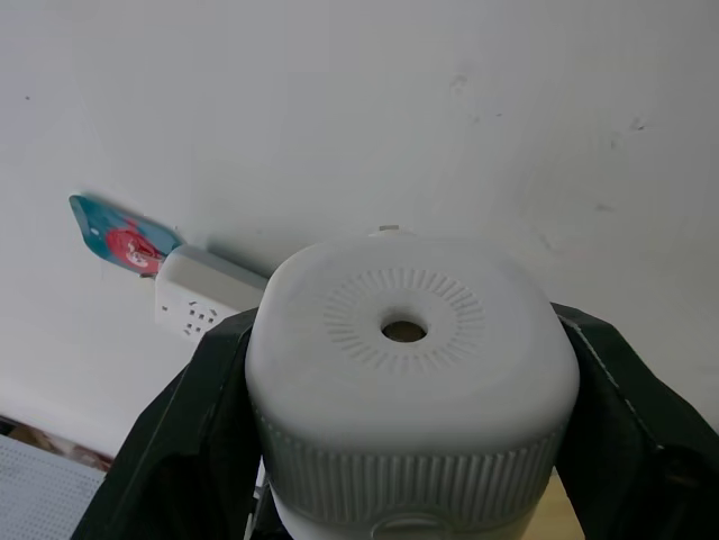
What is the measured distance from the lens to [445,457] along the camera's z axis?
60 mm

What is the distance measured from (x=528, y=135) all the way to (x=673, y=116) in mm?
51

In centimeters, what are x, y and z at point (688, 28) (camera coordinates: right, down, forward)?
(10.7, -7.9, 14.0)

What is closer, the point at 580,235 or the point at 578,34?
the point at 578,34

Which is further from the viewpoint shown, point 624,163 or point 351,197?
point 351,197

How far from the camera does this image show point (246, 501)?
0.236ft

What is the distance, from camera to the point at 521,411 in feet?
0.204

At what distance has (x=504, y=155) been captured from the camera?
0.194 metres

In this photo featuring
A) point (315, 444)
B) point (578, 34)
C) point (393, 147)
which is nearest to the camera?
point (315, 444)

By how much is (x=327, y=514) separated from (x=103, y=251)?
336 millimetres

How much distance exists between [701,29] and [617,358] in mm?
136

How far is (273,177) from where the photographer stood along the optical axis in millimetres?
240

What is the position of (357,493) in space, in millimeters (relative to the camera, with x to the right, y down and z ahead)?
(0, 32, 64)

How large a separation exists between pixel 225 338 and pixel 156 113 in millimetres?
202

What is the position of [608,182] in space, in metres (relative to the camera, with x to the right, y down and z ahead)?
(0.108, -0.038, 0.188)

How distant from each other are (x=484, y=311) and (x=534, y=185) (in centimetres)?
14.3

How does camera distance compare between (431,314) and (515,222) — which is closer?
(431,314)

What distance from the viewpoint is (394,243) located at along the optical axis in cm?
9.1

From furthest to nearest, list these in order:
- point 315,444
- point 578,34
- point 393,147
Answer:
point 393,147, point 578,34, point 315,444

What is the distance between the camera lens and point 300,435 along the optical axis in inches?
2.43

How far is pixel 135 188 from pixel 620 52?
27.0 centimetres

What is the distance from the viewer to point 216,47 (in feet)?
0.632

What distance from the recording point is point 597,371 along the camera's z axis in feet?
0.220
